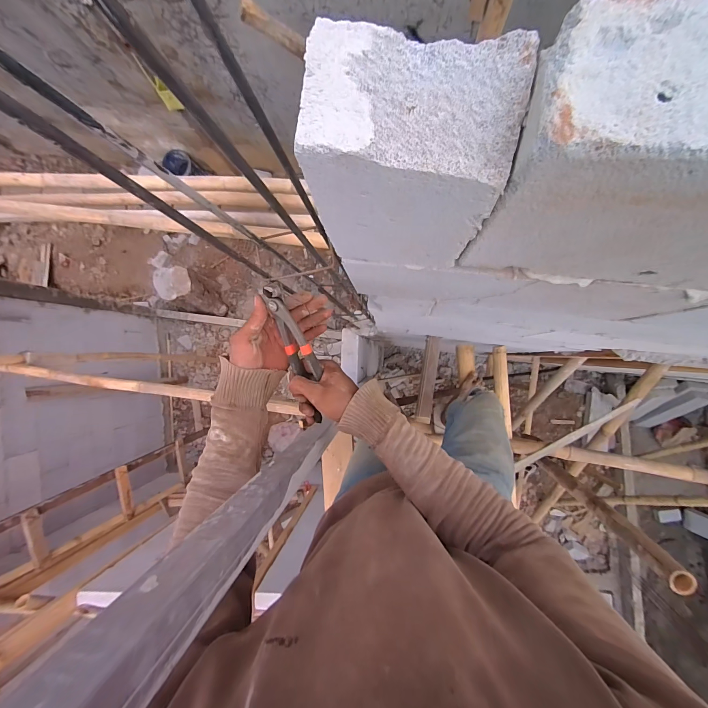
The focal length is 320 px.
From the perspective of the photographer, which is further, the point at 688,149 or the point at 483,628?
the point at 483,628

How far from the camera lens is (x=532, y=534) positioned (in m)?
0.358

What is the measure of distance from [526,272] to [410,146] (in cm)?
21.8

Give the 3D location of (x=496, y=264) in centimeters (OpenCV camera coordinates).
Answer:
(14.4, -9.0, 32.5)

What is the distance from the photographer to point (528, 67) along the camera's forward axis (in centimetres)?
16.5

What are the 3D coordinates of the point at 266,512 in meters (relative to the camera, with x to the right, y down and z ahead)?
(-0.080, 0.145, 0.296)

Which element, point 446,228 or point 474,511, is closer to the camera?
point 446,228

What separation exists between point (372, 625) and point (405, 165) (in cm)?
32.7

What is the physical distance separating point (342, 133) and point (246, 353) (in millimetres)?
297

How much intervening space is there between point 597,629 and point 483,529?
12.4 centimetres

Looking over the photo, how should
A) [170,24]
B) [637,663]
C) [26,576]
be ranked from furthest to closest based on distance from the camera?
[170,24]
[26,576]
[637,663]

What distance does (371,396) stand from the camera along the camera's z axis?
0.433m

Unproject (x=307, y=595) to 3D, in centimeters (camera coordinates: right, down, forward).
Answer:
(-4.3, 22.3, 29.8)

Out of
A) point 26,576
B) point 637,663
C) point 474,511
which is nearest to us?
point 637,663

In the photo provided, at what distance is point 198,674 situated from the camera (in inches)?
9.48

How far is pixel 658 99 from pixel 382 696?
0.358 meters

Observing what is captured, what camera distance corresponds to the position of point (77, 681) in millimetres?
131

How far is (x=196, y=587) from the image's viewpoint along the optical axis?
19.3cm

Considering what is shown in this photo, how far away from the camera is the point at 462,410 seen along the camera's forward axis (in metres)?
0.875

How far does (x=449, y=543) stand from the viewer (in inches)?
15.43

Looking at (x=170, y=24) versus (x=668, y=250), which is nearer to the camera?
(x=668, y=250)

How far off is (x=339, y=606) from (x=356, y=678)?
0.059 meters

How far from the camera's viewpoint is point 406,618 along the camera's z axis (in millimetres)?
251
